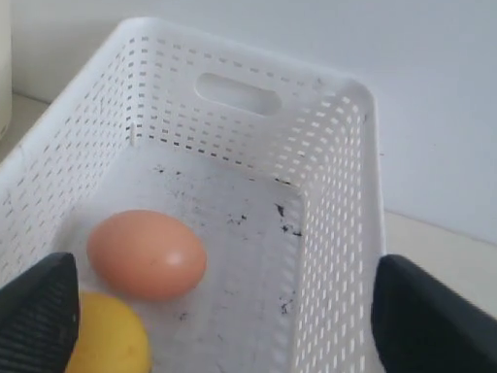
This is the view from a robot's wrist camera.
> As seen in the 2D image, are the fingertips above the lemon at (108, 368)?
yes
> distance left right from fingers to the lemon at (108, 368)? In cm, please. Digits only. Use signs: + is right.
-4.0
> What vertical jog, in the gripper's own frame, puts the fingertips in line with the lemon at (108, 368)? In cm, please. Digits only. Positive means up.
-5.7
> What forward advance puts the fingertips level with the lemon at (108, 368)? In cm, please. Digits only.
3.1
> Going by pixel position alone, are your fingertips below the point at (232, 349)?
no
